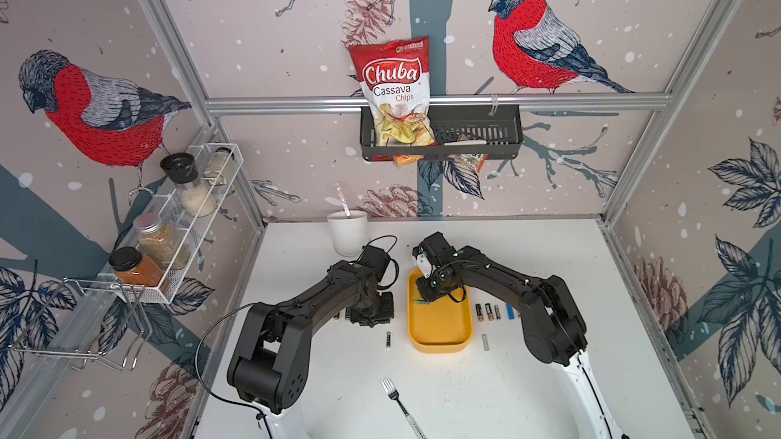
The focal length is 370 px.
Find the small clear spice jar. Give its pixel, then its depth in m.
(220, 160), 0.884 m
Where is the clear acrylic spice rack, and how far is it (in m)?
(194, 186), 0.771 m
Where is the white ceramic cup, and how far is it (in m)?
(349, 233), 1.082 m
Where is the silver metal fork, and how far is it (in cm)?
(390, 390), 86.9 cm
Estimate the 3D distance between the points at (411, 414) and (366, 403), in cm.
11.0
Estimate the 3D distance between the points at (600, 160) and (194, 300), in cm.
123.2
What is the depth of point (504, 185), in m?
1.213
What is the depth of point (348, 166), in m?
1.138
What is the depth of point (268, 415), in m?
0.532
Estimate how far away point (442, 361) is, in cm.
91.6
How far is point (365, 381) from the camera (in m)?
0.877
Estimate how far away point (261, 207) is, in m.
1.240
